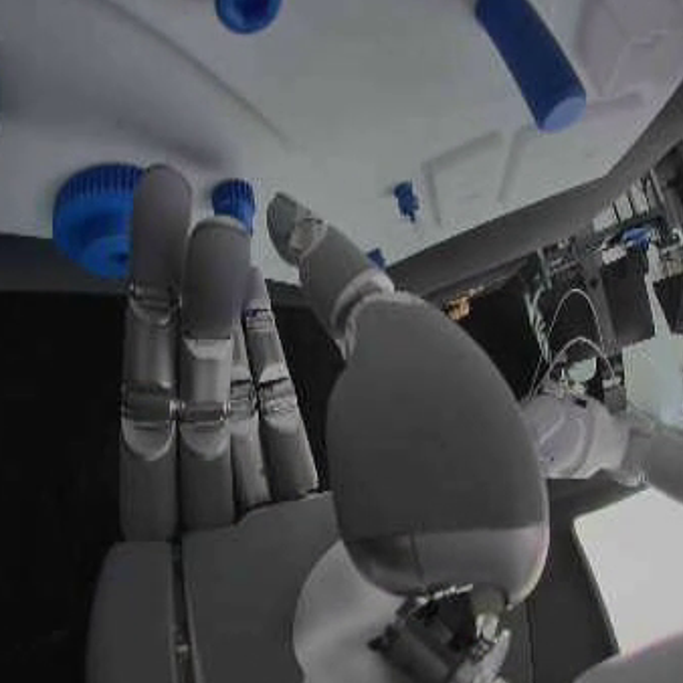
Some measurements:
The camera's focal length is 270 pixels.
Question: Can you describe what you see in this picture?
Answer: My grey robotic hand is reaching toward a pale surface with several blue parts on it, with cables and equipment in the background at the right.

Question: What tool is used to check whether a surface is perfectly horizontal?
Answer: A spirit level

Question: Guess how far the point at [433, 87] is from the lens. Report lengths in m. Number only.
Answer: 0.093

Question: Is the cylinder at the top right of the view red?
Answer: No, the cylinder at the top right is blue.

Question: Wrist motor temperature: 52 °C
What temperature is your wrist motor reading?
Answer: My wrist motor is reading 52 °C.

Question: Camera distance of the point at [411, 192], in m? Number only.
Answer: 0.167

Question: Report the depth value at the point at [219, 134]. Report lengths in m. Number only.
Answer: 0.089

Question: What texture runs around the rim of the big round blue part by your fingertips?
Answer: Its rim is covered in evenly spaced ridges, like gear teeth.

Question: What's the distance to the point at [336, 102] from the camera position, in m? Number only.
Answer: 0.088

